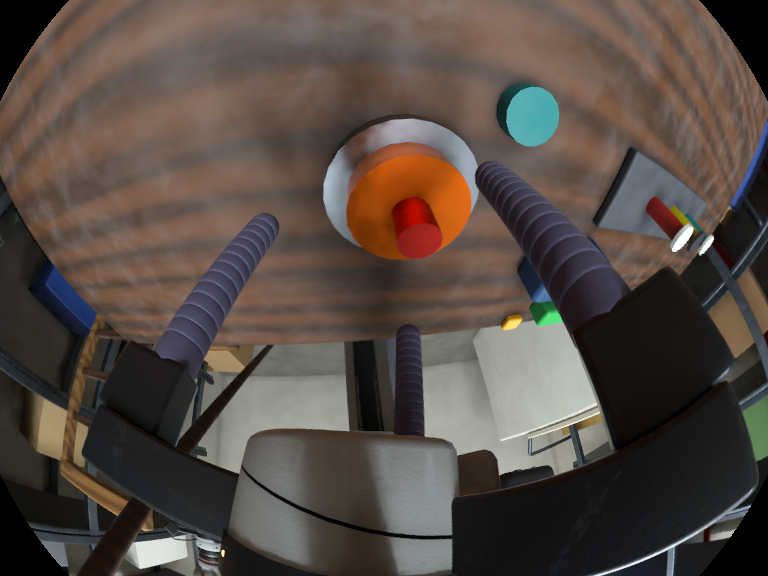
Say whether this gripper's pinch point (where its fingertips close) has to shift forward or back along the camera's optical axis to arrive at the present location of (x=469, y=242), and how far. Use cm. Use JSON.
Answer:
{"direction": "forward", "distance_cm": 8.8}

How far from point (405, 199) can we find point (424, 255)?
0.035 metres

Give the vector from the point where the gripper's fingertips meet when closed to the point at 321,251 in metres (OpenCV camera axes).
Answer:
(-0.055, -0.010, 0.077)

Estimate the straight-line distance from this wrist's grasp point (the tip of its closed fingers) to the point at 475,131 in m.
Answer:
0.104

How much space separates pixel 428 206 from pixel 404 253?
0.032m

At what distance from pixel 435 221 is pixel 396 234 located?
0.023 metres

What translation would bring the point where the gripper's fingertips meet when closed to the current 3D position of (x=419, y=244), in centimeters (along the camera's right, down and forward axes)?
(1.8, -0.3, 0.0)

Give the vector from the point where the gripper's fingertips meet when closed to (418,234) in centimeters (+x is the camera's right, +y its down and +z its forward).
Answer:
(1.7, -0.7, -0.6)

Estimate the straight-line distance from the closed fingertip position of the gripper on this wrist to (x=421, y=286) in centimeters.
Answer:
13.9

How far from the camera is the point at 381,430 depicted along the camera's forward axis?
2.594ft

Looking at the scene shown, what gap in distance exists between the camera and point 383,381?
88.6cm

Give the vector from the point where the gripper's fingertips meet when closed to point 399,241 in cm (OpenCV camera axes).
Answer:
(0.7, -0.4, -0.3)

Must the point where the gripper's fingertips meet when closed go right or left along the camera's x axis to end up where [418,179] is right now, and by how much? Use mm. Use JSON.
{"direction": "right", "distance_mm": 18}

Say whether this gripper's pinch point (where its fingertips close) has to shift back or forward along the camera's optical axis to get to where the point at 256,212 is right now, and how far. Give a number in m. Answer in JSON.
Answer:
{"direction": "forward", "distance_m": 0.036}

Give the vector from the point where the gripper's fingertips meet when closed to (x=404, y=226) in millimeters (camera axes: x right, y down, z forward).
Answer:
(10, -11, -8)

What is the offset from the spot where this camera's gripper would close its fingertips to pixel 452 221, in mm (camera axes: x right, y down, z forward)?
(44, -22, 22)

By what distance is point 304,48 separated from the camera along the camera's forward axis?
9.3cm

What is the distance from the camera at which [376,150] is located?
13.8cm

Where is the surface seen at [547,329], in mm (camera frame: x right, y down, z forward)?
(918, 233, 1232)

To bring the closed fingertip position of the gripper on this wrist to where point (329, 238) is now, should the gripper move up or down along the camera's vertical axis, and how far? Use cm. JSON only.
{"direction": "up", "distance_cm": 2.0}
